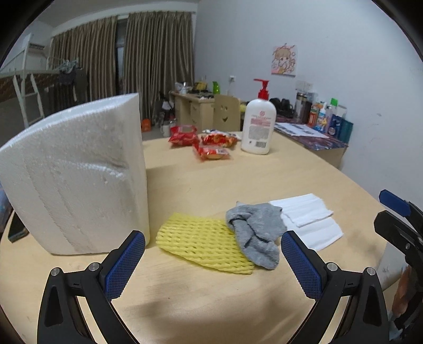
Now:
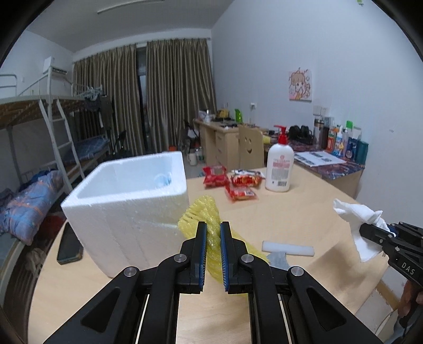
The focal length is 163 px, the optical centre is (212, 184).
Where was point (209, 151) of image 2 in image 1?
[183, 122]
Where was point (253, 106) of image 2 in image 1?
[232, 79]
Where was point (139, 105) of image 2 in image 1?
[115, 78]
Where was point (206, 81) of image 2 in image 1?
[186, 53]
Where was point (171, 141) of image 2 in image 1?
[146, 113]
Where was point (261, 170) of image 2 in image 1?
[236, 133]
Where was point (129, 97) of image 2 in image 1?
[105, 70]
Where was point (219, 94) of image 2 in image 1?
[198, 67]
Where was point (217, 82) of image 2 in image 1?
[197, 55]
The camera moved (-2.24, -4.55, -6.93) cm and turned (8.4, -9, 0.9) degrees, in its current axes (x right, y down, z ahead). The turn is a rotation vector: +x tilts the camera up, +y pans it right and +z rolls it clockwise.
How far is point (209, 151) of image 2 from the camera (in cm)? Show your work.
In image 1: (183, 122)
Lens distortion: small
Corrected for the turn = (183, 122) rotated by (-8.4, 9, -0.9) degrees = (209, 149)
Parallax in y = 149 − 151 = -2 px, too small to triangulate
Estimated depth ≈ 256.1 cm
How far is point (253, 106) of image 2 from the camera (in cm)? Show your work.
In image 1: (232, 79)
Lens distortion: too large to triangulate
Estimated depth ≈ 197.9 cm
